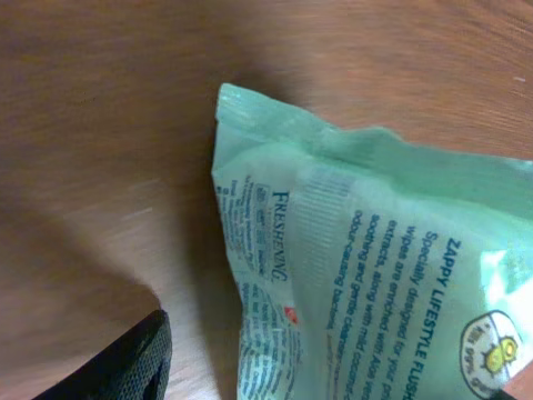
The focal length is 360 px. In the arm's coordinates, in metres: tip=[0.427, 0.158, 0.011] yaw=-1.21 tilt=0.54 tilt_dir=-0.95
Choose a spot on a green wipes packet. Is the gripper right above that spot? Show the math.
Green wipes packet: at (423, 257)
Going straight down, the gripper lands at: (272, 331)
Error right in the image ≈ 0.006 m
Error up in the image ≈ 0.036 m
Image right, in the arm's axes = (cos(yaw), sin(yaw)) = (cos(-1.21), sin(-1.21)) = (0.353, -0.936)
Image up, in the arm's axes = (-sin(yaw), cos(yaw)) = (0.936, 0.353)
Move = error right · image right + error up · image up = 0.006 · (0.353, -0.936) + 0.036 · (0.936, 0.353) = (0.036, 0.007) m
New position = tip + move = (0.427, 0.158) + (0.036, 0.007) = (0.463, 0.165) m
Length of the move = √(0.036² + 0.007²) = 0.037 m
Lined up (within 0.02 m)? 0.037 ≥ 0.02, so no
